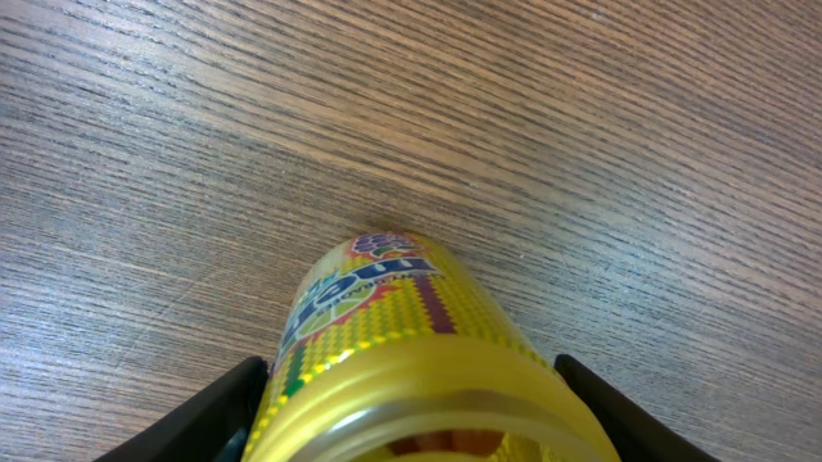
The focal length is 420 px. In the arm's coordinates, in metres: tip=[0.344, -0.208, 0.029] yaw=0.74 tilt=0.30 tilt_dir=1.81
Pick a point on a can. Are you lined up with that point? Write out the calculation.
Can: at (409, 365)
Where the gripper would land: (390, 313)
Gap right in the image ≈ -0.004 m
Gap up in the image ≈ 0.021 m, after correcting for the viewing angle (in raw pixels, the point is below the landing spot)
Image right, in the arm's axes = (cos(yaw), sin(yaw)) = (cos(0.74), sin(0.74)) = (0.738, 0.674)
Image up, in the arm's axes = (-sin(yaw), cos(yaw)) = (-0.674, 0.738)
Move = gap right × image right + gap up × image up = -0.004 × (0.738, 0.674) + 0.021 × (-0.674, 0.738) = (-0.017, 0.013) m
Goal = tip + move = (0.344, -0.208) + (-0.017, 0.013) = (0.327, -0.195) m
Length of the move = √((-0.017)² + 0.013²) = 0.021 m
Lined up (within 0.02 m)? 0.021 ≥ 0.02, so no
